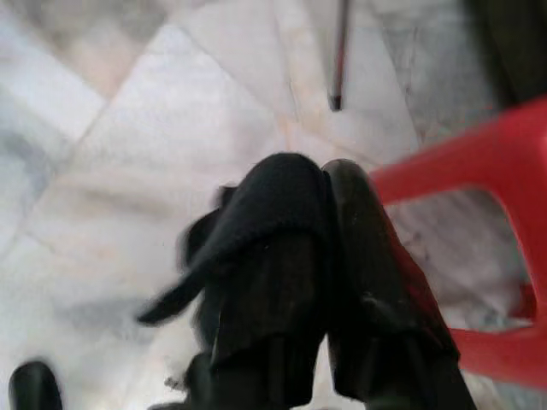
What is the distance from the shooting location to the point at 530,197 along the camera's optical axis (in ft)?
0.980

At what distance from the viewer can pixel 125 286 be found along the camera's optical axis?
0.641 meters

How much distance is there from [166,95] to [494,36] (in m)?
0.729

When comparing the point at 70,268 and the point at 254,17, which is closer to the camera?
the point at 70,268

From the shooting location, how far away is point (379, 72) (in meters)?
0.801

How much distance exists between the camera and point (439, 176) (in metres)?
0.404

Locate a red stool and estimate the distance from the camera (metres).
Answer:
(479, 172), 0.346 metres

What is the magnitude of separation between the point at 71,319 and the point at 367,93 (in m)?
0.754

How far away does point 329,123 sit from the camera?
29.40 inches

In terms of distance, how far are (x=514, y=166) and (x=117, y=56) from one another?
2.444 feet

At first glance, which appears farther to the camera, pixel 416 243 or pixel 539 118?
pixel 416 243

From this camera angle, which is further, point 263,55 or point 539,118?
point 263,55

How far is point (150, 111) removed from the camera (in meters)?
0.713

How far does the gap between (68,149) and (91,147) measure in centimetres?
4.4

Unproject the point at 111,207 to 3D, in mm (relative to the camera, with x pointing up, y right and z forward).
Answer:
(-15, -314, 667)

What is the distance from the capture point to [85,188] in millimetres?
669

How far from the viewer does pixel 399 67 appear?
2.674 feet

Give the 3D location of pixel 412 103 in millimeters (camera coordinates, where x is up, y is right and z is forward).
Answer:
(225, 321, 801)
